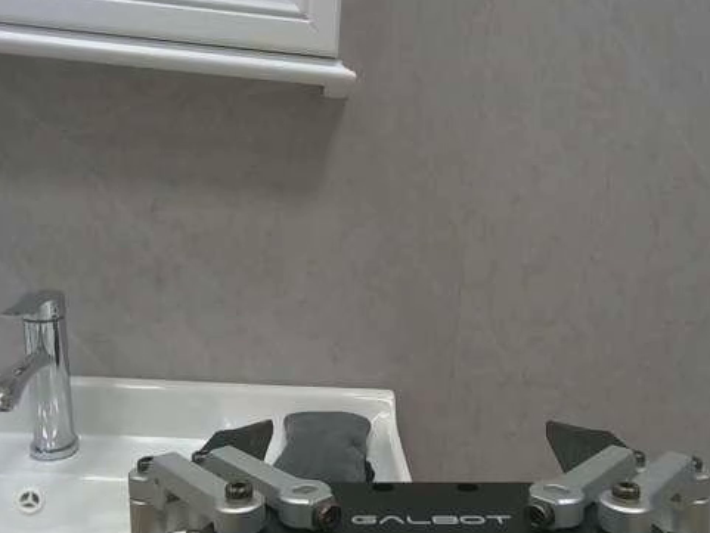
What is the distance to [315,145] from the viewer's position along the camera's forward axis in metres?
0.689

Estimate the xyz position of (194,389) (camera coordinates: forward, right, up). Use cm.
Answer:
(70.9, -19.8, -15.2)

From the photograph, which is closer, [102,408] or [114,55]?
[114,55]

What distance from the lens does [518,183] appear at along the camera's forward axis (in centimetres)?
71.4

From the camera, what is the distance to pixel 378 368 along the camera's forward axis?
74.2 cm

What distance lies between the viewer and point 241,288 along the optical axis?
711mm

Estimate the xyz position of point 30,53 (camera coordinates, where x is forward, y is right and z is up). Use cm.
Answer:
(55.7, -30.2, 19.8)

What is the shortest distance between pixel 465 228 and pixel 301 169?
214mm

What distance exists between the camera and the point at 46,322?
23.98 inches

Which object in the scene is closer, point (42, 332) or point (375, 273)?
point (42, 332)

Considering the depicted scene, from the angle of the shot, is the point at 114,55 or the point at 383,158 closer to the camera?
the point at 114,55

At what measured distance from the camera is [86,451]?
66.3 cm

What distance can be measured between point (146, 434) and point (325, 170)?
388 mm

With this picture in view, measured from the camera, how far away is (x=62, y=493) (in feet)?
2.000

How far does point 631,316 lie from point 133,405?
652mm

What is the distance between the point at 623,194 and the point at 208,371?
575 millimetres

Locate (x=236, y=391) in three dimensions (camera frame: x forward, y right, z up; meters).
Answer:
(0.714, -0.147, -0.157)

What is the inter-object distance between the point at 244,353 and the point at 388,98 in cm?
35.8

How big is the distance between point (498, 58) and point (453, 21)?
0.221 ft

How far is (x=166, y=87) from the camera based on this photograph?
0.667 metres

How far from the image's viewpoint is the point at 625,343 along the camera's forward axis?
2.489 feet
